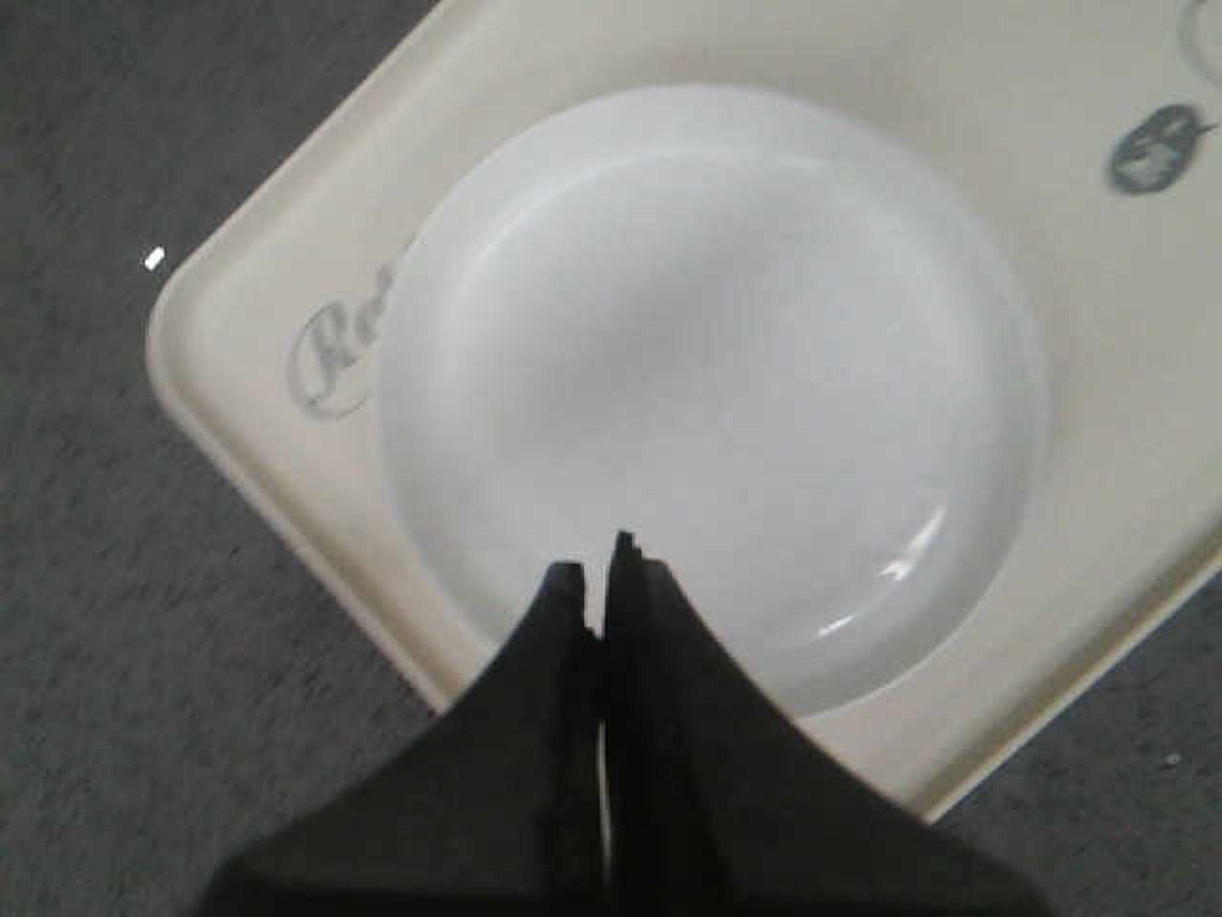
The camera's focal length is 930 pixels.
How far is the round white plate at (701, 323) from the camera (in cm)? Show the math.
True size ≈ 18.4 cm
Edges: (391, 303), (1034, 464)
Size in pixels = sqrt((1034 - 391)^2 + (464 - 303)^2) = 663 px
Distance = focal length * true size / size in pixels = 930 * 18.4 / 663 = 25.8 cm
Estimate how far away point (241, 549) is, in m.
0.297
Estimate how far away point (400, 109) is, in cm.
29.7
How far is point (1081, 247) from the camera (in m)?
0.263
